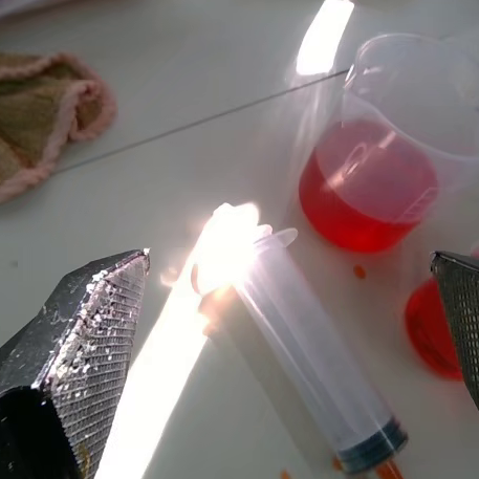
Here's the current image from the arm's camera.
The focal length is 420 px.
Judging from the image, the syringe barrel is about 121 mm long.
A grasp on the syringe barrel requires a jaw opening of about 34 mm.
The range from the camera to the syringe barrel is 206 mm.
